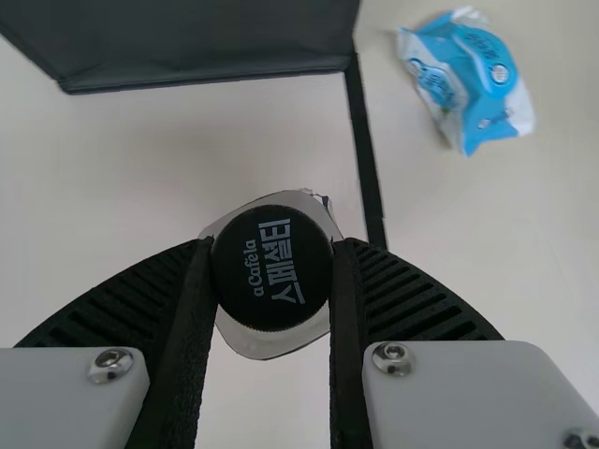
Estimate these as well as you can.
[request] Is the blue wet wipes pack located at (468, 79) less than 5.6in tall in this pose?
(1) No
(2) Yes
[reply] 2
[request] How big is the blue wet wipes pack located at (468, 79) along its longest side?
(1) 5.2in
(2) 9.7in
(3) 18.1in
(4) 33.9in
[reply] 1
